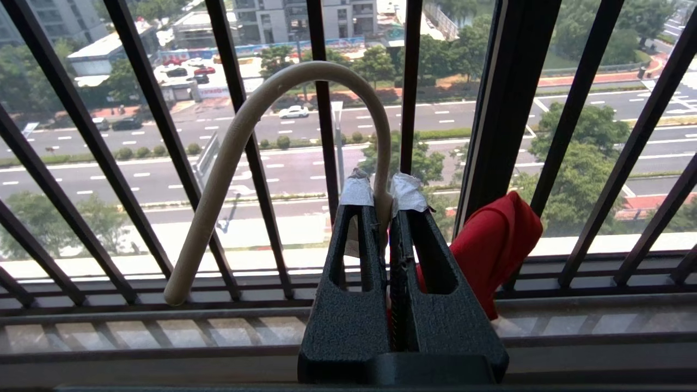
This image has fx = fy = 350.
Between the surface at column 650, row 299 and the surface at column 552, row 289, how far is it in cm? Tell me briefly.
roughly 23.0 centimetres

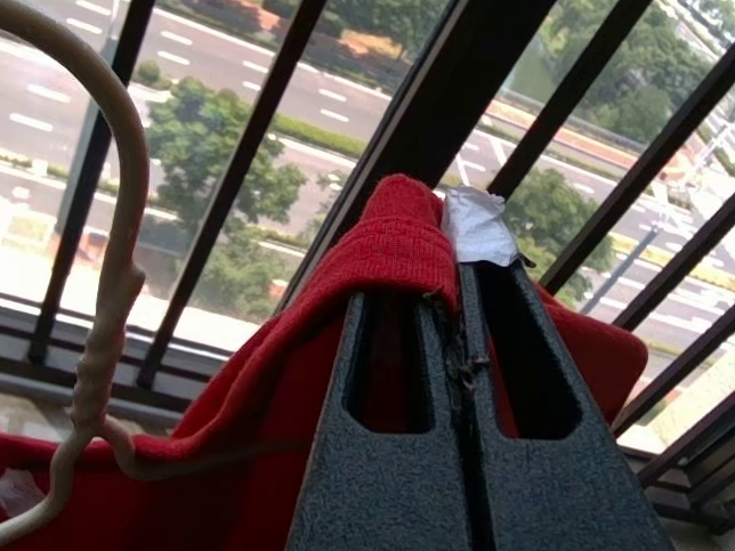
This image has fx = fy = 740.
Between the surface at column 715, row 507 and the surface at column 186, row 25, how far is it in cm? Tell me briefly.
roughly 98.5 centimetres

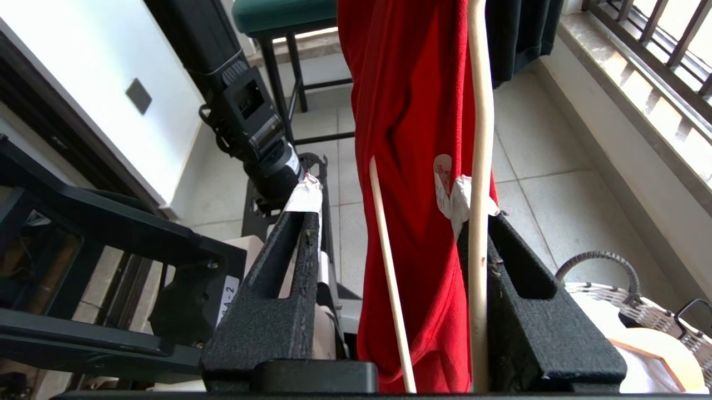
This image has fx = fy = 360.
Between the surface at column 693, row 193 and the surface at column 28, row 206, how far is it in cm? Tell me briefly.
roughly 110.3 centimetres

